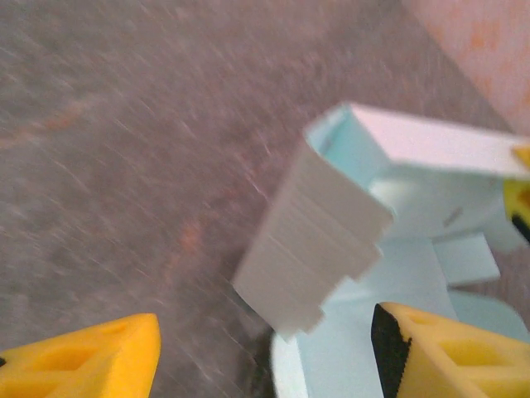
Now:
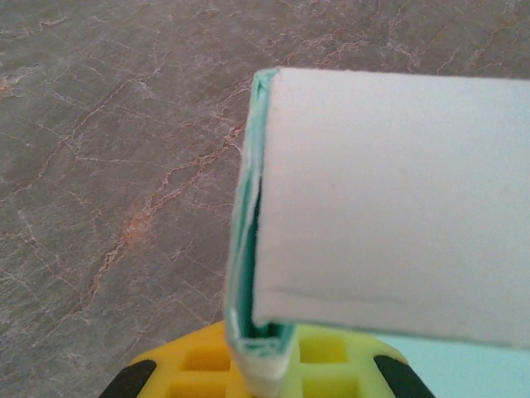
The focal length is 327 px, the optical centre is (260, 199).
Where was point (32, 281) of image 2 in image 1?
[119, 272]
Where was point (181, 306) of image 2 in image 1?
[225, 297]
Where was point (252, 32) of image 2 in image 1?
[260, 94]
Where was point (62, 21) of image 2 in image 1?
[116, 56]
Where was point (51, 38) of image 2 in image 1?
[109, 70]
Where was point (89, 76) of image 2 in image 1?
[143, 110]
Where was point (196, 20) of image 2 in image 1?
[220, 75]
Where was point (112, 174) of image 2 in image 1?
[168, 195]
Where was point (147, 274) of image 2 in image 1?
[200, 273]
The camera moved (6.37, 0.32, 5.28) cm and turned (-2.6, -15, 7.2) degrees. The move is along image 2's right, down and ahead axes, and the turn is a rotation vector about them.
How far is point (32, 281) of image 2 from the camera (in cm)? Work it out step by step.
Match in image 1: (119, 272)
Lens distortion: small
Without the rotation = (119, 272) rotated by (2.6, 15, -7.2) degrees = (221, 263)
Parallax in x = 221 − 32 = 189 px
Pixels from centre = 221 − 260 = -39 px
Depth = (focal length × move right − pixels from centre × move ahead) / parallax = (327 × 6.37 − (-39) × 5.28) / 189 = (2082.99 − (-205.92)) / 189 = 2288.91 / 189 = 12.1 cm
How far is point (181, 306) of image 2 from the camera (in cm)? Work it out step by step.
Match in image 1: (225, 297)
Lens distortion: small
Without the rotation = (225, 297) rotated by (2.6, 15, -7.2) degrees = (323, 280)
Parallax in x = 323 − 181 = 142 px
Pixels from centre = 323 − 260 = 63 px
Depth = (focal length × move right − pixels from centre × move ahead) / parallax = (327 × 6.37 − 63 × 5.28) / 142 = (2082.99 − 332.64) / 142 = 1750.35 / 142 = 12.3 cm
